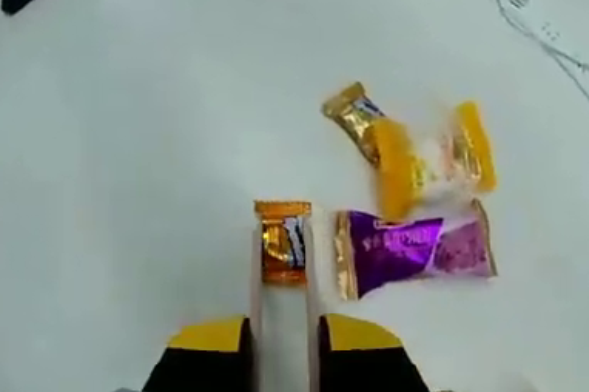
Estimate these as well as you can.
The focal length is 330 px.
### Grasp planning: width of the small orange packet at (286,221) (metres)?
0.020 metres.

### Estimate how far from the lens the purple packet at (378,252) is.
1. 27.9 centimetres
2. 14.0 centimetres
2.

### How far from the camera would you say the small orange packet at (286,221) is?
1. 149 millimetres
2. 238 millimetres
1.

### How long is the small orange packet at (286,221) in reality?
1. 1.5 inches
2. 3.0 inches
1.

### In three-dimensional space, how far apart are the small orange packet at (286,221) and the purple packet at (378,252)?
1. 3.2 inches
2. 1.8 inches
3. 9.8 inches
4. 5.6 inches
2.

